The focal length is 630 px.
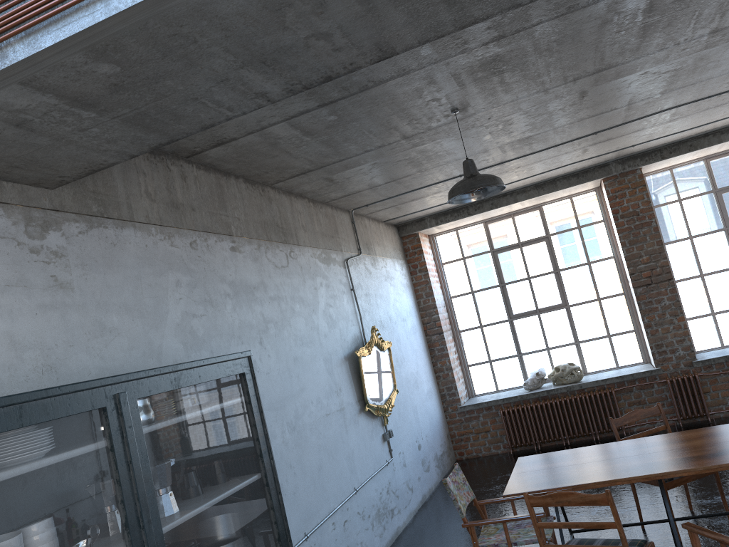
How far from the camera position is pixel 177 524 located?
3.01 meters

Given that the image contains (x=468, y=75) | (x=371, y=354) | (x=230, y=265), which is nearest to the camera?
(x=468, y=75)

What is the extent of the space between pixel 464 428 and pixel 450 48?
282 inches

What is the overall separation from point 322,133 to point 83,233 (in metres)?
2.13

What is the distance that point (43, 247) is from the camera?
342cm

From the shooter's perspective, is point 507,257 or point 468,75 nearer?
point 468,75

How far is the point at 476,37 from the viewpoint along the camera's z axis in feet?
13.2

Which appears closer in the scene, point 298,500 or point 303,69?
point 303,69

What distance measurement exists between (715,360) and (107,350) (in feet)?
26.9

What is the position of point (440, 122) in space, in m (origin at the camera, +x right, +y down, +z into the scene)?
(0.67, -1.33, 5.56)

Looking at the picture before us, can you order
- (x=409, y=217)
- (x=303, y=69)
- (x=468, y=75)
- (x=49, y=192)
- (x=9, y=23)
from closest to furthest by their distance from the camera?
1. (x=9, y=23)
2. (x=303, y=69)
3. (x=49, y=192)
4. (x=468, y=75)
5. (x=409, y=217)

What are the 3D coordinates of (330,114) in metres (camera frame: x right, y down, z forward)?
(-0.25, -1.20, 4.75)

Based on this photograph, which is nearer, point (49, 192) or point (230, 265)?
point (49, 192)

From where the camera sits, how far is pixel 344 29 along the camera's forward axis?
255cm

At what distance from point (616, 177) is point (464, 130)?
4.35m

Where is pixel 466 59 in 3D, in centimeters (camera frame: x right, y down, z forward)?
(70, -147, 434)

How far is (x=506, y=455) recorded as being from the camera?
31.5 feet

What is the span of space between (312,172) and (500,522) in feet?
11.6

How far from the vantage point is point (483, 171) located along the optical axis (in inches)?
312

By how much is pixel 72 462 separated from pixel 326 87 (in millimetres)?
2797

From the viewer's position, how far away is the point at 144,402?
3014mm

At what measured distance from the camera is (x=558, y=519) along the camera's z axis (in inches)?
184

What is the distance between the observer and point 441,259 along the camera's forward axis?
11.0 metres
